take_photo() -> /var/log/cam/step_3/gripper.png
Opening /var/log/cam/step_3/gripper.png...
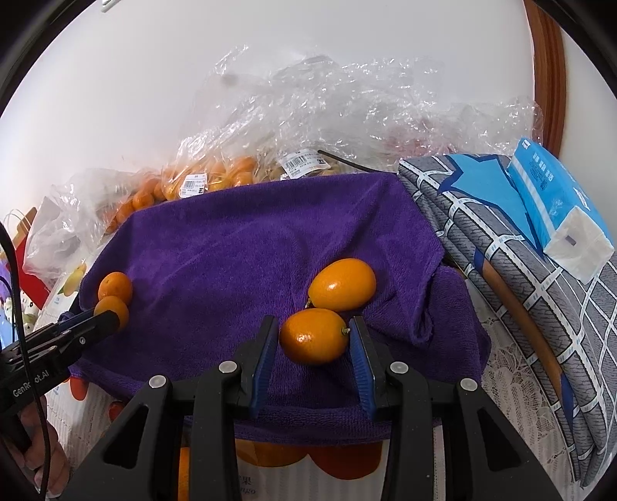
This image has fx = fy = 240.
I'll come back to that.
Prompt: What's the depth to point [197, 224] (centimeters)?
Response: The photo places point [197, 224] at a depth of 24.1 centimetres.

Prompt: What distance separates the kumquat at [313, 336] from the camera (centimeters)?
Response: The camera sees the kumquat at [313, 336] at a depth of 10.7 centimetres.

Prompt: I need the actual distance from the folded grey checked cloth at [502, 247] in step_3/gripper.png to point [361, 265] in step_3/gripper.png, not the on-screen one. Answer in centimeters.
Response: The folded grey checked cloth at [502, 247] in step_3/gripper.png and point [361, 265] in step_3/gripper.png sit about 9.5 centimetres from each other.

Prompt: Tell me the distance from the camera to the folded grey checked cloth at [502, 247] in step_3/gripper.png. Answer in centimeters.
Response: The folded grey checked cloth at [502, 247] in step_3/gripper.png lies at roughly 11.5 centimetres from the camera.

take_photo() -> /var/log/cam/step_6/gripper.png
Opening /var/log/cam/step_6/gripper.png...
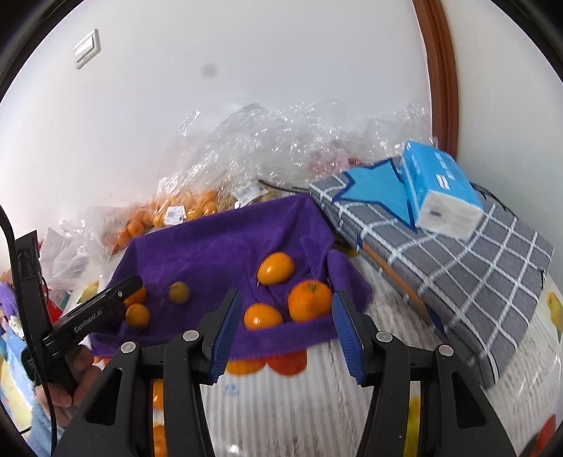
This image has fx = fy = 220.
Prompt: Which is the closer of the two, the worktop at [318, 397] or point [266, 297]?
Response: Of the worktop at [318, 397] and point [266, 297], the lower depth value goes to the worktop at [318, 397].

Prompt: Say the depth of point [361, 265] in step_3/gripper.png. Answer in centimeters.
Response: Looking through the camera, point [361, 265] in step_3/gripper.png is about 14.0 centimetres away.

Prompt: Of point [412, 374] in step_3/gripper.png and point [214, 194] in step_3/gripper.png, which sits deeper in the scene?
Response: Of the pair point [412, 374] in step_3/gripper.png and point [214, 194] in step_3/gripper.png, the one farther out is point [214, 194] in step_3/gripper.png.

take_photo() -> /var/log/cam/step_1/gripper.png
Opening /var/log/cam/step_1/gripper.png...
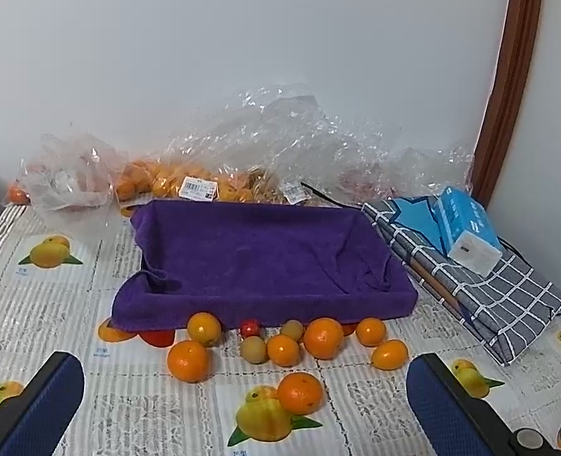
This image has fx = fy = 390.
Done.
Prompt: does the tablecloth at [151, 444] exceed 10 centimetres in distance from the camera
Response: yes

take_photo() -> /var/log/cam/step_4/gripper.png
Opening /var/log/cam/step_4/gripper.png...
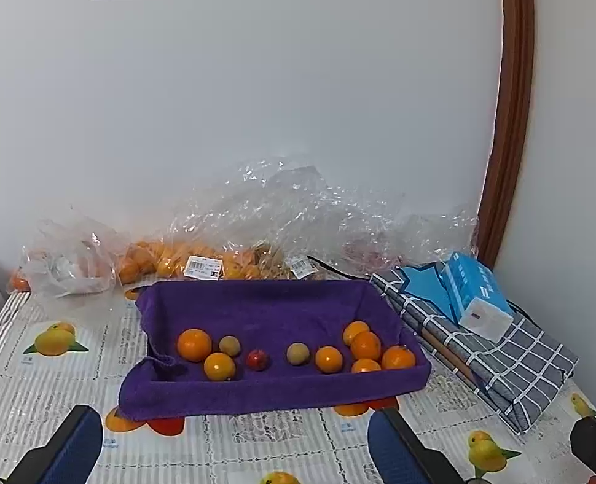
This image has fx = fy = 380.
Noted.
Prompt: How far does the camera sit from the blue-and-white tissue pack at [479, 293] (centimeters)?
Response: The distance from the camera to the blue-and-white tissue pack at [479, 293] is 52.0 centimetres.

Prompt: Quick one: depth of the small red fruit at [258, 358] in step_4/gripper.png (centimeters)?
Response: Measured from the camera, the small red fruit at [258, 358] in step_4/gripper.png is 41.1 centimetres away.

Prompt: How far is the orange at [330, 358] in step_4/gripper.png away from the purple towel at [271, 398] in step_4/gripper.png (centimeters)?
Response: The straight-line distance between the orange at [330, 358] in step_4/gripper.png and the purple towel at [271, 398] in step_4/gripper.png is 9.3 centimetres.

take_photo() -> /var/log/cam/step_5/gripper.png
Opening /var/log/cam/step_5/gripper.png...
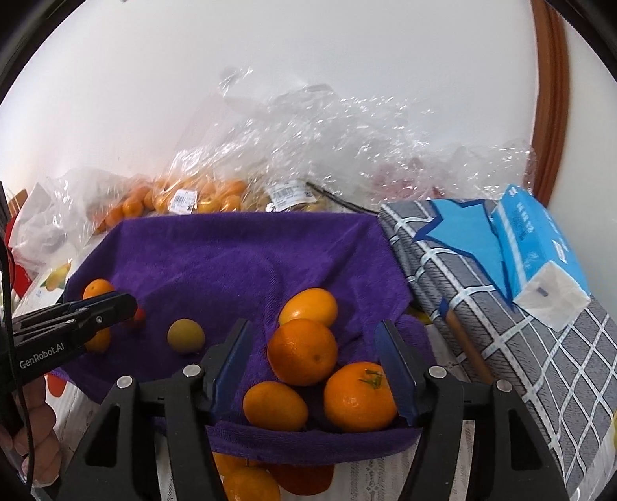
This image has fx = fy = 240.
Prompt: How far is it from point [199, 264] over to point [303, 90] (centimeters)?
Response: The real-world distance between point [199, 264] and point [303, 90] is approximately 29.1 centimetres.

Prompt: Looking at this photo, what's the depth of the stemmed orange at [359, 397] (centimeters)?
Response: In camera coordinates, the stemmed orange at [359, 397] has a depth of 10.1 centimetres.

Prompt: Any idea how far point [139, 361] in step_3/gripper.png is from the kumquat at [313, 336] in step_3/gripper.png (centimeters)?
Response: Measured point to point, point [139, 361] in step_3/gripper.png and the kumquat at [313, 336] in step_3/gripper.png are 14.5 centimetres apart.

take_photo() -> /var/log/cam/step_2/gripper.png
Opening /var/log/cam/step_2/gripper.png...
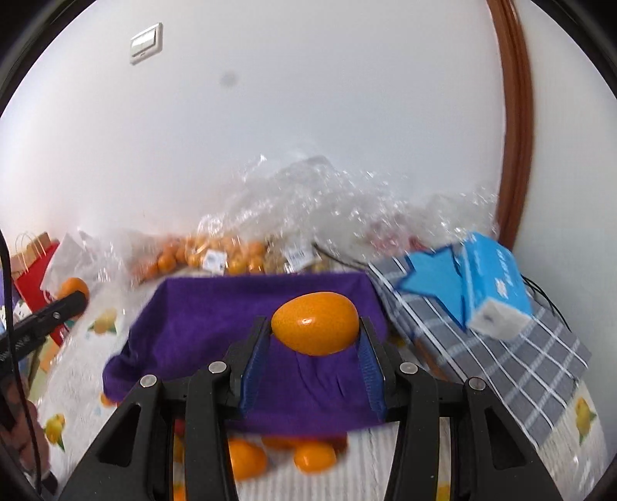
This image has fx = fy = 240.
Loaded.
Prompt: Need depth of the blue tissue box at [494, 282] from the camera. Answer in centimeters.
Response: The camera sees the blue tissue box at [494, 282] at a depth of 22.1 centimetres.

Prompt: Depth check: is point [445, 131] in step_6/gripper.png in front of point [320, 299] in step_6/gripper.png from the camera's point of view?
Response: no

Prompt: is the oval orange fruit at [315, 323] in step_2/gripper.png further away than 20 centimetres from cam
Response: no

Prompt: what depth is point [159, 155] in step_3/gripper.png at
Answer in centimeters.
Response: Point [159, 155] in step_3/gripper.png appears at a camera distance of 34.9 centimetres.

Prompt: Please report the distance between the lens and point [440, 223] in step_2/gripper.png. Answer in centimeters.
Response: Seen from the camera, point [440, 223] in step_2/gripper.png lies at a depth of 42.0 centimetres.

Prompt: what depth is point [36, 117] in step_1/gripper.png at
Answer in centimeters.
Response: Relative to the camera, point [36, 117] in step_1/gripper.png sits at a depth of 57.6 centimetres.

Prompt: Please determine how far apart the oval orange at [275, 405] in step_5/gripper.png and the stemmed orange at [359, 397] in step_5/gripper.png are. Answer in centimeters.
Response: distance from the oval orange at [275, 405] in step_5/gripper.png to the stemmed orange at [359, 397] in step_5/gripper.png is roughly 4.2 centimetres

